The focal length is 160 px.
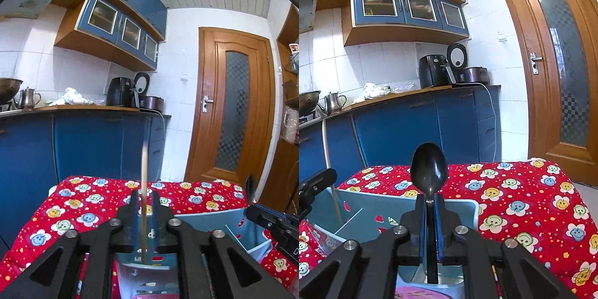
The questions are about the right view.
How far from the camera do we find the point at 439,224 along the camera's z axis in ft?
0.259

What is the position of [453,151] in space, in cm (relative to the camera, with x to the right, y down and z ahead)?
(3.5, 1.4, 107.9)

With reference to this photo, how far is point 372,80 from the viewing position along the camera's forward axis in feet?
3.484

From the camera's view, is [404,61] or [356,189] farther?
[404,61]

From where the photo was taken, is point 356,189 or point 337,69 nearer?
point 356,189

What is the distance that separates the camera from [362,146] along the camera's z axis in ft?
2.106

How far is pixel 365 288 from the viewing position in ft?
0.108

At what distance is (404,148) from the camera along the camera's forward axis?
0.803 metres

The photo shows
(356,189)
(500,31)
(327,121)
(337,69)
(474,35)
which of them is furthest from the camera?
(474,35)

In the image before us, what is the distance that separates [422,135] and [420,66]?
0.639 m

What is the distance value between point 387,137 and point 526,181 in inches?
24.81

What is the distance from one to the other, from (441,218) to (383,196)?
82 mm

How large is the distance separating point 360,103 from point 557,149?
141.6cm

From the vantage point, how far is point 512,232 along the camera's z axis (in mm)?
191

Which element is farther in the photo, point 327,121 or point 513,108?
point 513,108

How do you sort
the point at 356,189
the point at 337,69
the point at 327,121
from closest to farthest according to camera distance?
the point at 356,189
the point at 327,121
the point at 337,69

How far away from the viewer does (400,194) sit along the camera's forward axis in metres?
0.314

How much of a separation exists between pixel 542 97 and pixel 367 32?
53.97 inches

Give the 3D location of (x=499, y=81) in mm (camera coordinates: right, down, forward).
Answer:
(479, -618, 1336)

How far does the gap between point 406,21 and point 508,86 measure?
0.987m

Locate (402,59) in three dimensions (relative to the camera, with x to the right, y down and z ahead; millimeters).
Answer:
(-372, -782, 1199)

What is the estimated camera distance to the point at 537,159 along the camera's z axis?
1.256 feet

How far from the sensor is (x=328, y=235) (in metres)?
0.087
